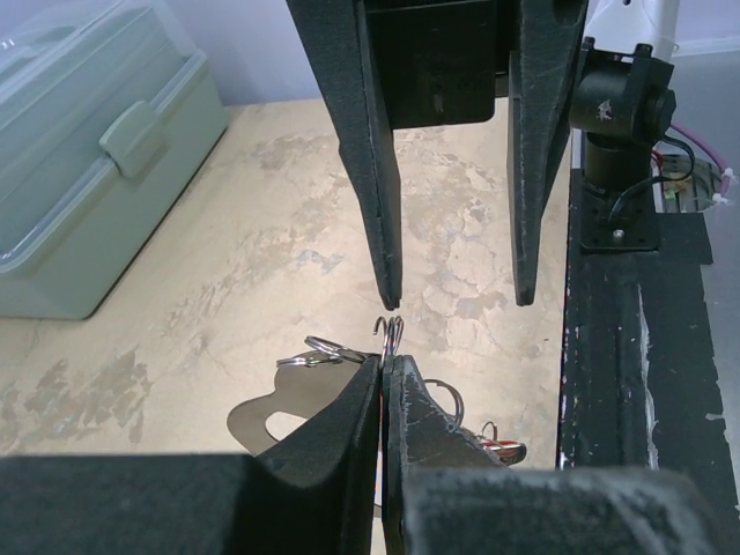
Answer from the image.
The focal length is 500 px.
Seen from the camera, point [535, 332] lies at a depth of 42.3 cm.
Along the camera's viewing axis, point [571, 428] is 35.8 cm out.
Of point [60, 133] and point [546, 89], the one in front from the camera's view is point [546, 89].
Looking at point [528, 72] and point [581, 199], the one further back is point [581, 199].
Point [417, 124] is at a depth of 18.8 cm.
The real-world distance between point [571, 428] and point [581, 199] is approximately 25.1 cm.
